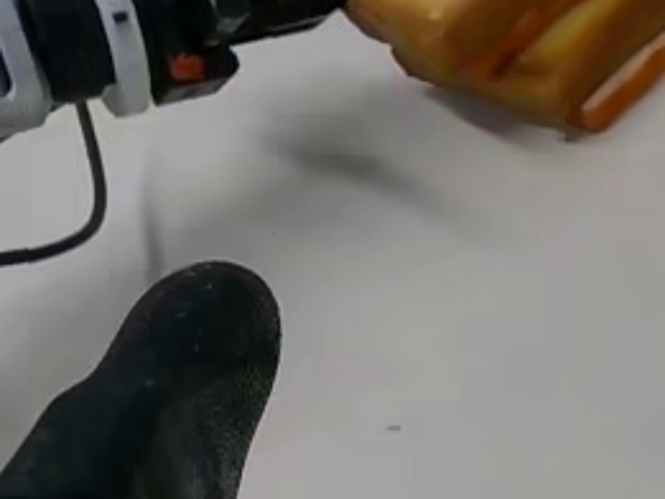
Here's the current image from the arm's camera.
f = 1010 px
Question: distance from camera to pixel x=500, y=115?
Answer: Around 413 millimetres.

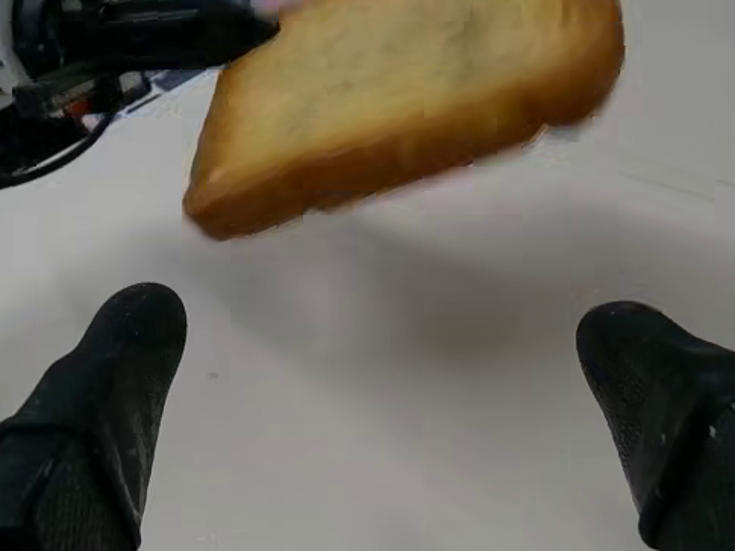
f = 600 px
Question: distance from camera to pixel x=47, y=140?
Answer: Around 287 millimetres.

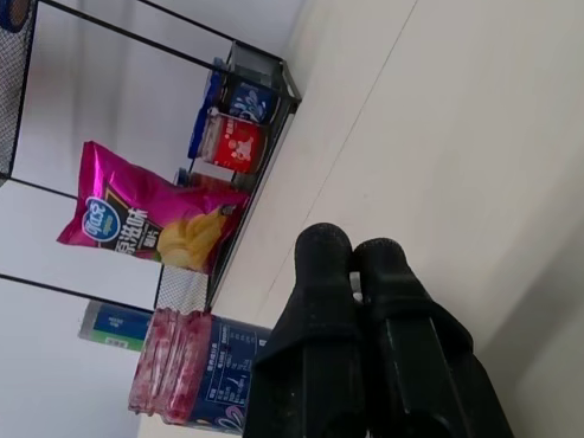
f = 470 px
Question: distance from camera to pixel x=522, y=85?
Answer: Around 149 millimetres.

